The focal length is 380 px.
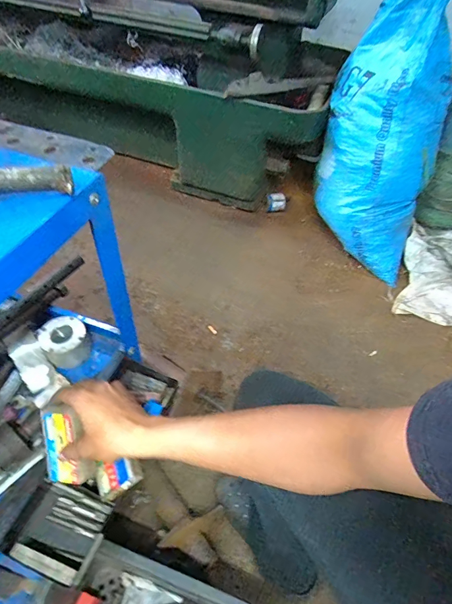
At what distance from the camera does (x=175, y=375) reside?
1.008m

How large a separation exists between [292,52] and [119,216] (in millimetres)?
889

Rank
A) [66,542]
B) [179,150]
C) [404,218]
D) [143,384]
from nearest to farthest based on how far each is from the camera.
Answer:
1. [66,542]
2. [143,384]
3. [404,218]
4. [179,150]

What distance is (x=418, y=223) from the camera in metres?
1.400

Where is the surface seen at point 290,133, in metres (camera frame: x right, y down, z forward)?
(0.226, -0.590, 1.325)

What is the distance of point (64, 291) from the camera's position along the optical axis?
72.7 cm

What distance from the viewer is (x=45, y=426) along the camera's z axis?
50.4 cm

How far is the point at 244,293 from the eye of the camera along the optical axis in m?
1.261

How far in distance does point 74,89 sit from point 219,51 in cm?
59.5

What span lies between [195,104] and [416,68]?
2.274 ft

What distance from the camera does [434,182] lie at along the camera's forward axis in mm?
1312

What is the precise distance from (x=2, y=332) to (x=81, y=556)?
0.379 meters

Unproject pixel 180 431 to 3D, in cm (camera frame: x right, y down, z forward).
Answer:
(-5.1, 14.5, 42.7)

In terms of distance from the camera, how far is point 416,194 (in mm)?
1318

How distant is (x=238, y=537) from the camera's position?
0.812 metres

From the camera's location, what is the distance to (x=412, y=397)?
105.7 centimetres

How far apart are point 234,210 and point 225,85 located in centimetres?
47.0

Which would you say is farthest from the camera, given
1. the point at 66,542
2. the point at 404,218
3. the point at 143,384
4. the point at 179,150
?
the point at 179,150

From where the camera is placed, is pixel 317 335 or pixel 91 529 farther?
pixel 317 335

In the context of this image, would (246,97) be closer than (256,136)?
Yes

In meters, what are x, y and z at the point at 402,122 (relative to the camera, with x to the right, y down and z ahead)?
(0.531, -0.541, 1.132)

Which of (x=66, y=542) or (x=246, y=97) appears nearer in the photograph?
(x=66, y=542)

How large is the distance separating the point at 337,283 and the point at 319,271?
80 millimetres
